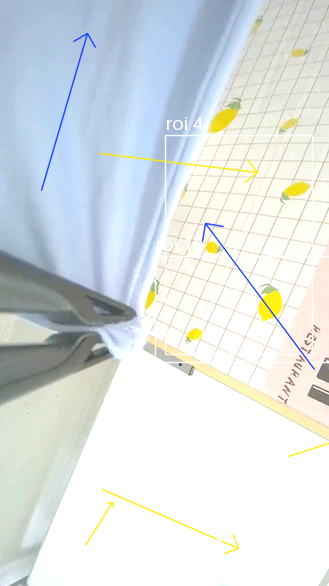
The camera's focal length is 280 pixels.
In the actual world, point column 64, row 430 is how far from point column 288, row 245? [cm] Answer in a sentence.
The distance from point column 64, row 430 to point column 288, row 245 is 102.1 centimetres.

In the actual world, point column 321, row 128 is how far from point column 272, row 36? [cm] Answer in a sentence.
Point column 321, row 128 and point column 272, row 36 sit about 41.0 centimetres from each other.

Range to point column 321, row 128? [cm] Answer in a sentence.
The camera's distance to point column 321, row 128 comes out to 70.6 centimetres.

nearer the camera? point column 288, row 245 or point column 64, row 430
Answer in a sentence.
Between point column 288, row 245 and point column 64, row 430, the one more in the foreground is point column 288, row 245.

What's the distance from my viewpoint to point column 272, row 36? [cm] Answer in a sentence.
The camera is separated from point column 272, row 36 by 87.7 centimetres.

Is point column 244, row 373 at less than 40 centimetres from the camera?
No.

